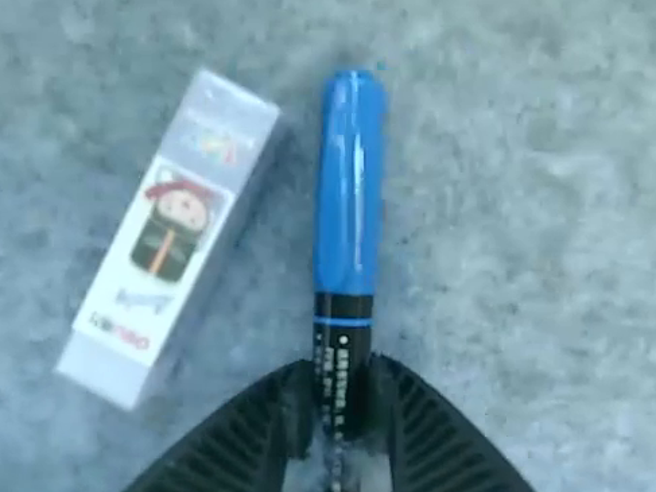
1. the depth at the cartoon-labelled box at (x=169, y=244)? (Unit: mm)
Roughly 122 millimetres.
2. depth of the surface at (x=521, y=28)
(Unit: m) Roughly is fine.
Depth: 0.12 metres.
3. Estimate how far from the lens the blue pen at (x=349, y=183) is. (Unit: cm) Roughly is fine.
Somewhere near 12 centimetres.
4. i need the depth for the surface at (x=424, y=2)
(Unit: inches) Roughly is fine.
5 inches.
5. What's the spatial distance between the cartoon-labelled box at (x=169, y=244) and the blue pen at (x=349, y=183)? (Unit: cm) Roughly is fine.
Looks like 4 centimetres.
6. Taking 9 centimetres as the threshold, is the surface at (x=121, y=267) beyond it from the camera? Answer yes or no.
Yes
